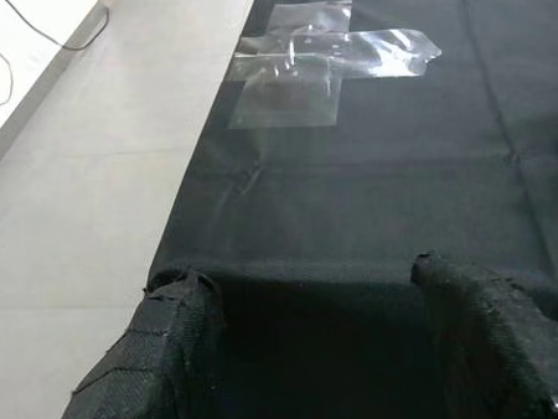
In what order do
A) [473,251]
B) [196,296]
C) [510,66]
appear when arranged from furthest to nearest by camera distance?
[510,66] > [473,251] > [196,296]

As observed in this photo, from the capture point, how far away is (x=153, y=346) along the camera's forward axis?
0.072 metres

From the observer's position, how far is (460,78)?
10.53 inches

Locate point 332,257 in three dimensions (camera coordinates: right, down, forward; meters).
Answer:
(0.021, 0.018, 0.191)

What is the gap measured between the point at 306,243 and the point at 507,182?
8.9cm

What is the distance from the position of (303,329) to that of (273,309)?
13mm

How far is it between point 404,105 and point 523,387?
21.1 centimetres

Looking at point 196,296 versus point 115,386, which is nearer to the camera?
point 115,386

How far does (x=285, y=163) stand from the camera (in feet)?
0.773

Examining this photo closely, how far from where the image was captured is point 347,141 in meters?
0.242

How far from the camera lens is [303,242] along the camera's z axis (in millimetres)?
199

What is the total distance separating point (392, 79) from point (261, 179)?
10.2 cm

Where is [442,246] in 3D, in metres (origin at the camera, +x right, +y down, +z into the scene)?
(0.062, 0.014, 0.188)

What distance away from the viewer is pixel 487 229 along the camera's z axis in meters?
0.191

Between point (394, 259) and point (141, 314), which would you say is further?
point (394, 259)

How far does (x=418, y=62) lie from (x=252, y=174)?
0.124 metres

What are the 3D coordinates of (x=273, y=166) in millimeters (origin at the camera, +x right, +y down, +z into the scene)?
(-2, -20, 235)

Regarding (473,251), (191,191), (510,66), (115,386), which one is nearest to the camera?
(115,386)

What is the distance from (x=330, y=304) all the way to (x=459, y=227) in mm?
60

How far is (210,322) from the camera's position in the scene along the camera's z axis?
9.1cm

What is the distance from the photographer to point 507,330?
69 millimetres

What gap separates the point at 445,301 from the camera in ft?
0.293

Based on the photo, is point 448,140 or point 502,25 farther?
point 502,25
